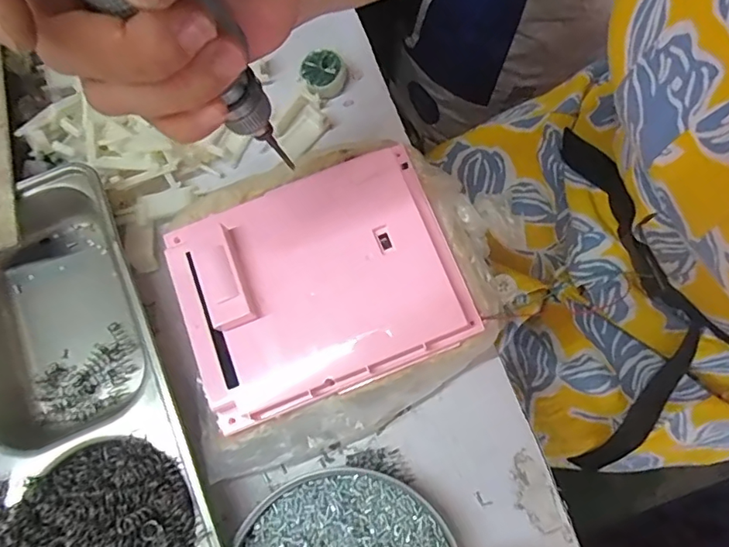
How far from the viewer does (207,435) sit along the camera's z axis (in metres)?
0.32

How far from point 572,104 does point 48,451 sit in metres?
0.45

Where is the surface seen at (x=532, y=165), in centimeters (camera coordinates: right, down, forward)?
(14.5, -9.3, 44.3)

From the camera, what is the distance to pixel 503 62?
70.7 centimetres

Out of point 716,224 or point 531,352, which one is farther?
point 531,352

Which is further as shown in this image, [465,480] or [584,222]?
[584,222]

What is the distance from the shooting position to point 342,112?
1.308 ft

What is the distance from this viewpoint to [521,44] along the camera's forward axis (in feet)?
2.14

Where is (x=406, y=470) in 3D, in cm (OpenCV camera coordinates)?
(2.6, 12.2, 32.4)

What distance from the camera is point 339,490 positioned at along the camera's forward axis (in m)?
0.31

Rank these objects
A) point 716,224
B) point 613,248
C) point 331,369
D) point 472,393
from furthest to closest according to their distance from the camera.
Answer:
point 613,248
point 472,393
point 331,369
point 716,224

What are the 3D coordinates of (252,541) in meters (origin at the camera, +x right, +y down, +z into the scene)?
(-0.063, 0.154, 0.306)

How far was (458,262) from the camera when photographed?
319 millimetres

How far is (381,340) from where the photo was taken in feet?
0.98

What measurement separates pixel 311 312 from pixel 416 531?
0.14m

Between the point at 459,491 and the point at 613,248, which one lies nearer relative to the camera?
the point at 459,491

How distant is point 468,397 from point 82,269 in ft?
0.91

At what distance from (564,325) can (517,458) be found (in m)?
0.20

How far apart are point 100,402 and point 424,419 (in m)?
0.21

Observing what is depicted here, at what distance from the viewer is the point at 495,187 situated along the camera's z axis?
1.426 ft

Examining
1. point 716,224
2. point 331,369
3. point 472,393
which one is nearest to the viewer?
point 716,224

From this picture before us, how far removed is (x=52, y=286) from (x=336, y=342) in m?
0.21

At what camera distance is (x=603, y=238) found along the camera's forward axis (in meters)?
0.39
